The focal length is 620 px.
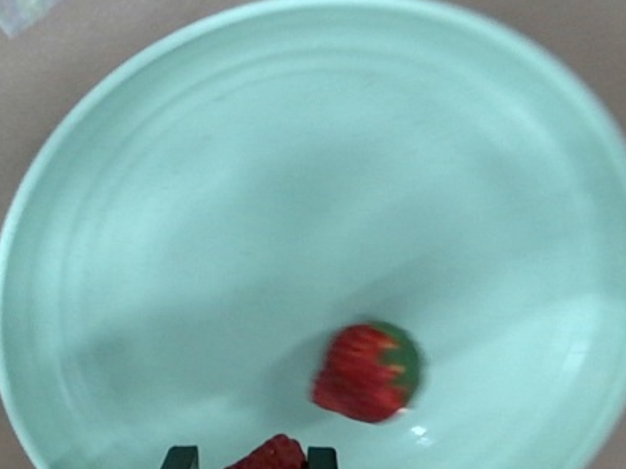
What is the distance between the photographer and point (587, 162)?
0.606ft

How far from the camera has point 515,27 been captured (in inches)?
7.42

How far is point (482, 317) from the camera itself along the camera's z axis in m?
0.21

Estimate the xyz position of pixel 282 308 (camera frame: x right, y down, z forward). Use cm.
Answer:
(-1.0, 2.4, 20.0)

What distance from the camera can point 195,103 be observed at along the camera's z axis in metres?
0.17

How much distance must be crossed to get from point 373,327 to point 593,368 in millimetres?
77

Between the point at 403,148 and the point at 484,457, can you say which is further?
the point at 484,457

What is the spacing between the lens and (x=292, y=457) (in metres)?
0.15

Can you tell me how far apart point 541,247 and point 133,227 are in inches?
5.09

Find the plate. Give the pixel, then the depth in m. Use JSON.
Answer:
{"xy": [252, 181], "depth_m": 0.186}

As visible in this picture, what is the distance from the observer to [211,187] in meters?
0.18

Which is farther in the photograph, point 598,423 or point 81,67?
point 598,423

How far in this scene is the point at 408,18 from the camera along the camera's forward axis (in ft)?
0.54

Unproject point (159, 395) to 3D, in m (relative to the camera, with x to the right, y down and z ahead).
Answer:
(-0.051, 0.054, 0.201)

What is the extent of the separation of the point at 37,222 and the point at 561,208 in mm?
156

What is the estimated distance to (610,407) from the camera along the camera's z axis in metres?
0.20

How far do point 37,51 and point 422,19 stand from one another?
10.7 cm
